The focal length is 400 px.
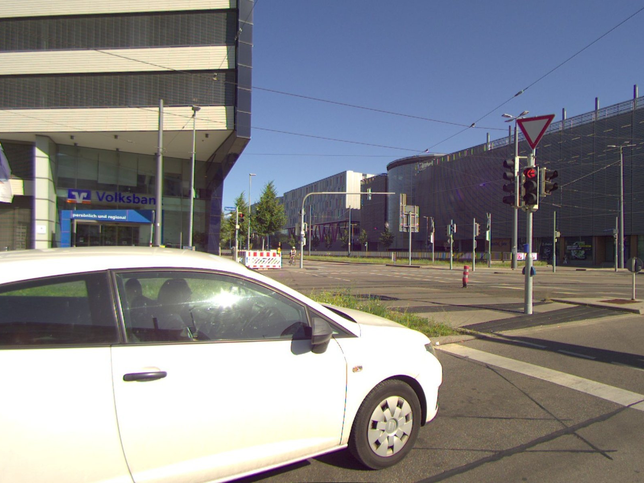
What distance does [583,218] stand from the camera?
201 ft

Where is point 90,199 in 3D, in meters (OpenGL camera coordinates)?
(-19.18, 3.31, -33.87)

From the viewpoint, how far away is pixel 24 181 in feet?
95.9

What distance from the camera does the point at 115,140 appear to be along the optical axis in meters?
29.1

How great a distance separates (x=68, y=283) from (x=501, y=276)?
20255 mm

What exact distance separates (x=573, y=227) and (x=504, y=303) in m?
64.3

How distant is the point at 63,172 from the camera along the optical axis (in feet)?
98.7

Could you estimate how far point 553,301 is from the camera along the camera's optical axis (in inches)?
398

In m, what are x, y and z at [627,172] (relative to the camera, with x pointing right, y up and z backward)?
(44.41, 9.70, -55.72)

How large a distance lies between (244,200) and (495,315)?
3979 cm

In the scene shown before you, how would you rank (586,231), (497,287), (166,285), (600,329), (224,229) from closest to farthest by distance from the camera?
1. (166,285)
2. (600,329)
3. (497,287)
4. (224,229)
5. (586,231)

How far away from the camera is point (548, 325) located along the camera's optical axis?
725 cm

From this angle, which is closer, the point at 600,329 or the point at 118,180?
the point at 600,329

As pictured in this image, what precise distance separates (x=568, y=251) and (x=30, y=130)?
2793 inches

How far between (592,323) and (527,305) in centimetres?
187

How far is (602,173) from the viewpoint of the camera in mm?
58753

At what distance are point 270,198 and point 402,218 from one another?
12279 mm

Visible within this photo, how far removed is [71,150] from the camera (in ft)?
100

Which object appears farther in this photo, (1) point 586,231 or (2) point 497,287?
(1) point 586,231

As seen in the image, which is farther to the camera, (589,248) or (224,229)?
(589,248)

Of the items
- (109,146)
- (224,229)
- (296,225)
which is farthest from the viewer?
(224,229)

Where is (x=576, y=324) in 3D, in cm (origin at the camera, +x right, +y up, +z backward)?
(489, -153, -738)

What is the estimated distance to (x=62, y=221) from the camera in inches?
1095
